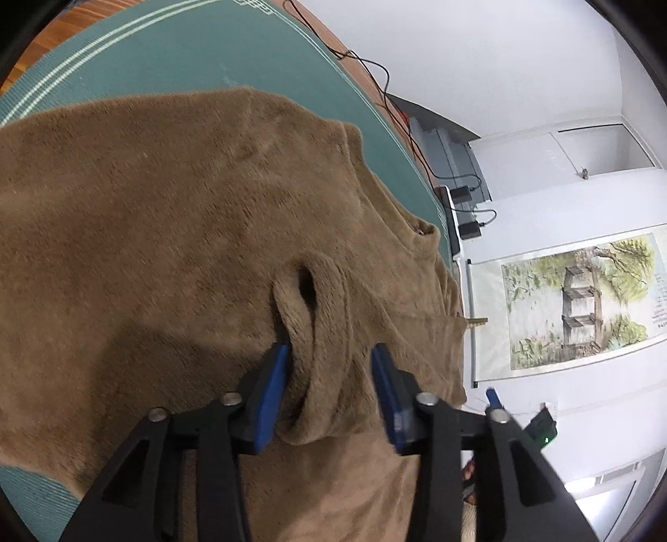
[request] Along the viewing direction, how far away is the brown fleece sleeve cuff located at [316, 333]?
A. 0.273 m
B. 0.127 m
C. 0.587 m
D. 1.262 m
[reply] B. 0.127 m
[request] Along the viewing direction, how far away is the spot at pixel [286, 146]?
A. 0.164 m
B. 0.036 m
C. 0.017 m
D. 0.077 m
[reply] A. 0.164 m
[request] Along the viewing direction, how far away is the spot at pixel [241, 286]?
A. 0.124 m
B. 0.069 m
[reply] A. 0.124 m
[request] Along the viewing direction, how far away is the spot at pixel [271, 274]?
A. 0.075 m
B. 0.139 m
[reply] B. 0.139 m
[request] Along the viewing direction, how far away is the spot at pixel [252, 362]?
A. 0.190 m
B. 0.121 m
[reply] B. 0.121 m
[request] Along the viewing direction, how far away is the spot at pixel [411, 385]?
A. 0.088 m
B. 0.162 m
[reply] A. 0.088 m
